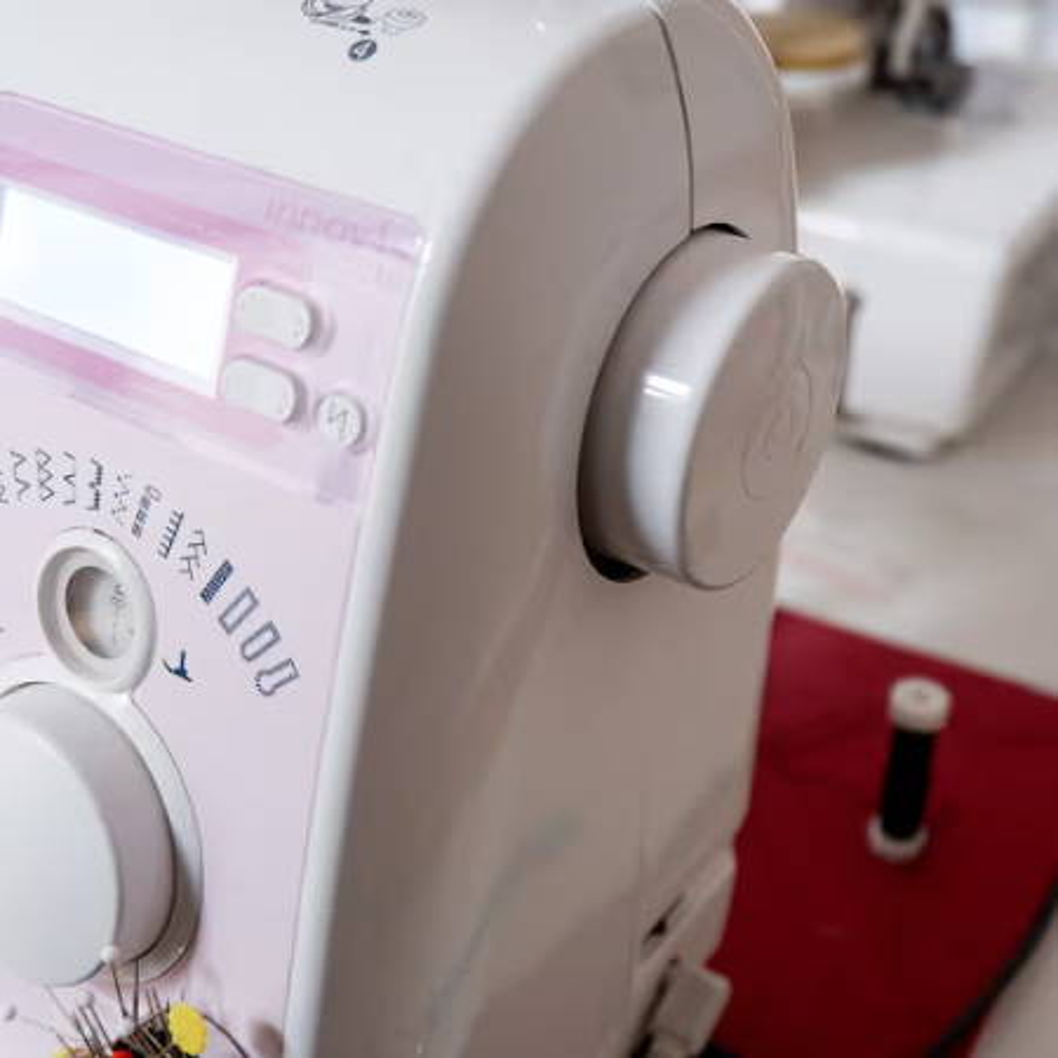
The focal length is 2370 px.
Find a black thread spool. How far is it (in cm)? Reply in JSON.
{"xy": [908, 769], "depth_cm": 63.2}
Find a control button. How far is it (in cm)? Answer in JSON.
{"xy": [276, 316], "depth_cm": 40.0}
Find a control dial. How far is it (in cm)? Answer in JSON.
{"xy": [713, 410], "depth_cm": 40.4}
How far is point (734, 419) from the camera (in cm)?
41.0
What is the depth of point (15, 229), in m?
0.433
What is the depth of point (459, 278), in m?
0.382
